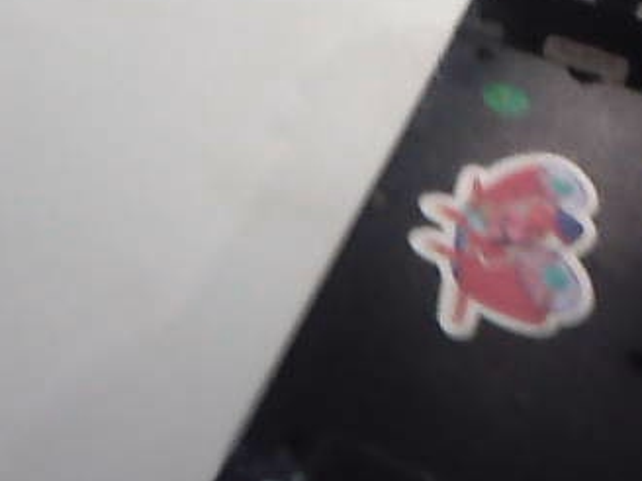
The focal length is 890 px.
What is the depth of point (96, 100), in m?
0.208
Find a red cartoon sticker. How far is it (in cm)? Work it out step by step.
Pixel: (511, 233)
Edges: (414, 247), (594, 243)
Size in pixels = sqrt((594 - 414)**2 + (247 - 243)**2) = 180 px
True size ~ 3.6 cm
Depth = focal length * true size / size in pixels = 890 * 3.6 / 180 = 17.8 cm
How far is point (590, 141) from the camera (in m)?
0.193
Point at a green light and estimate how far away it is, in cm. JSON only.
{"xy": [507, 98], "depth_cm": 20.0}
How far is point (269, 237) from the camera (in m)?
0.192
